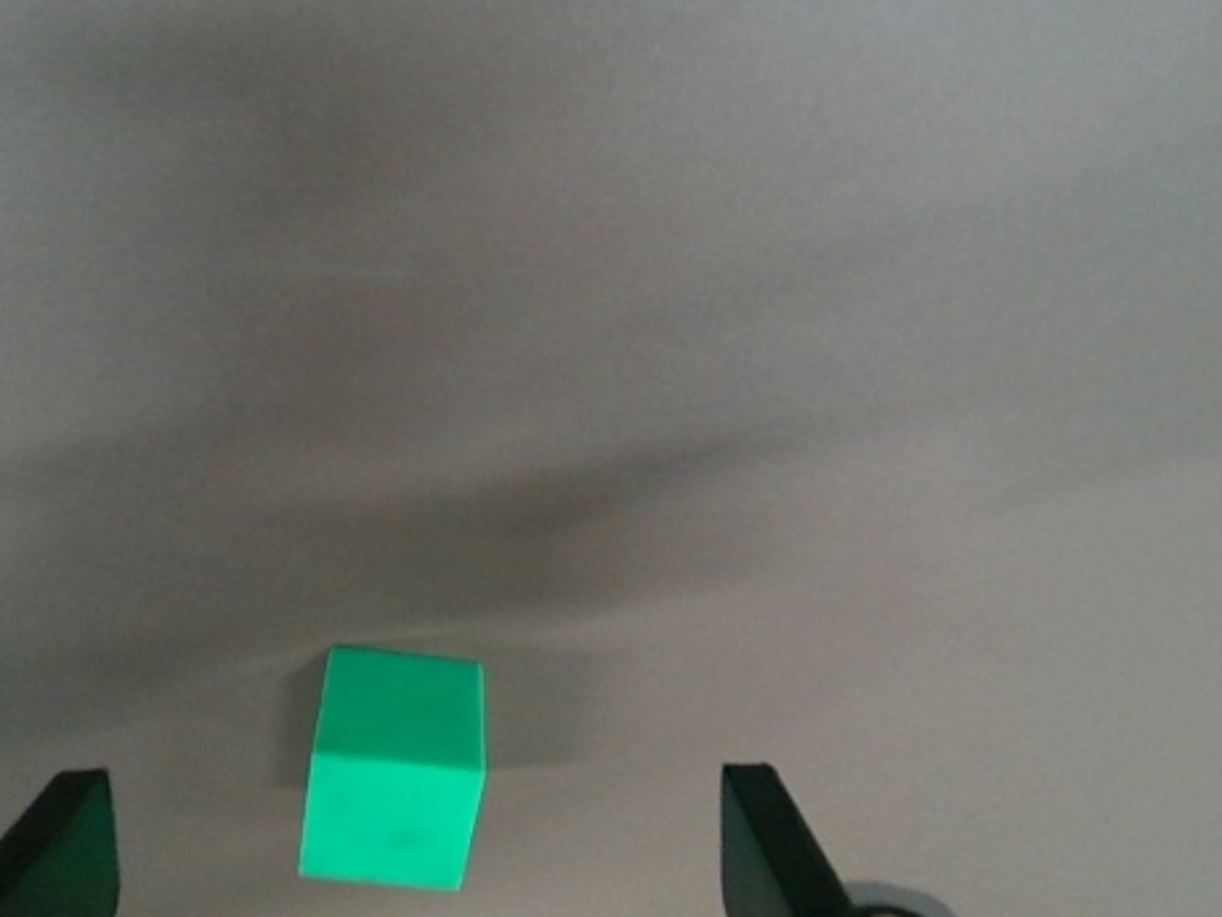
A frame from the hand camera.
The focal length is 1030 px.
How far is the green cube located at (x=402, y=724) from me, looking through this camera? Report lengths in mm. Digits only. 224
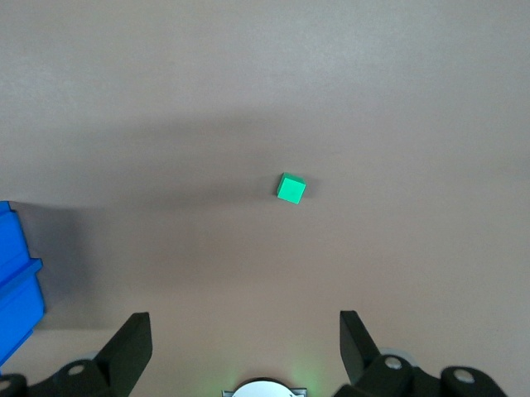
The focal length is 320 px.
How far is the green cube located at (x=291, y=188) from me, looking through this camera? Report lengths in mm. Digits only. 511
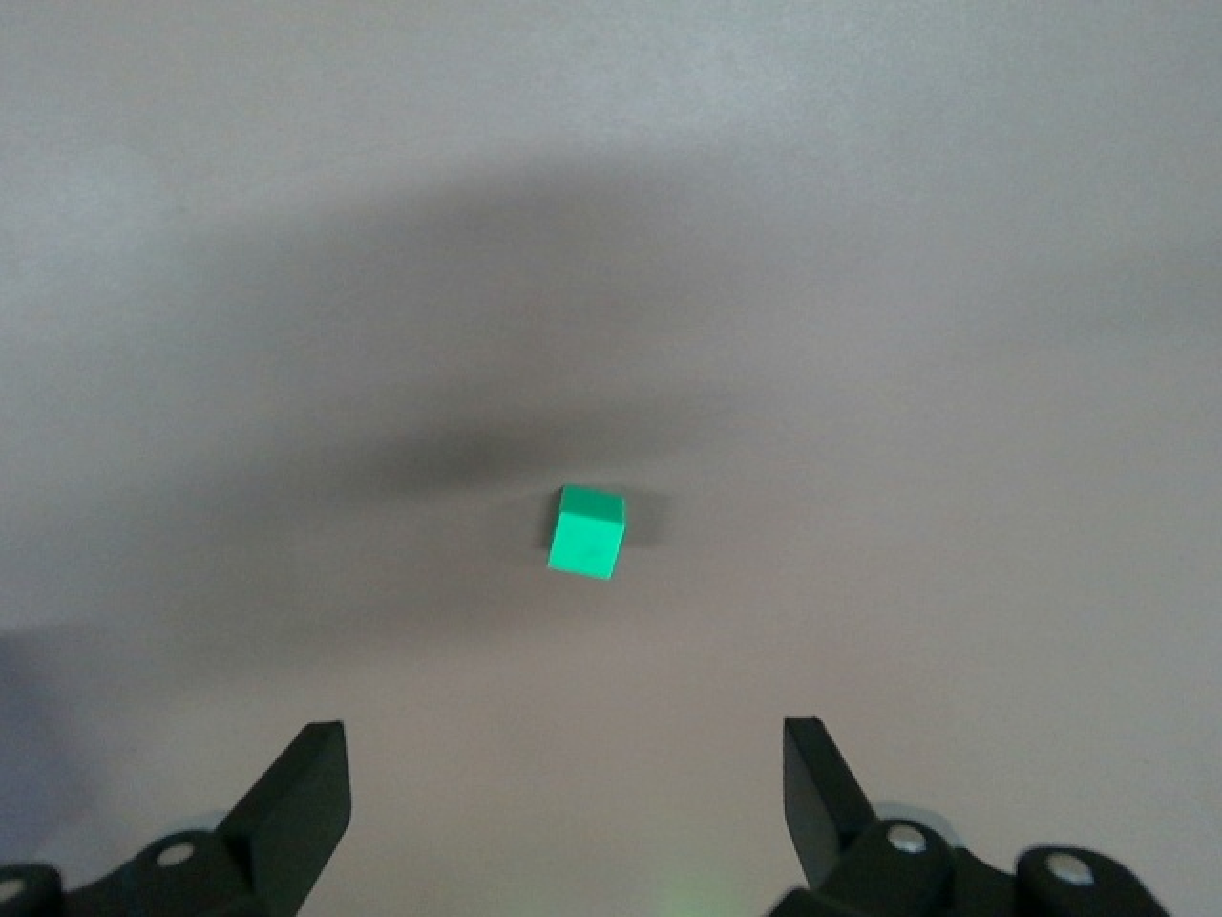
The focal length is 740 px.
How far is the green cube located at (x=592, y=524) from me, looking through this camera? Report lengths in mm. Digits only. 402
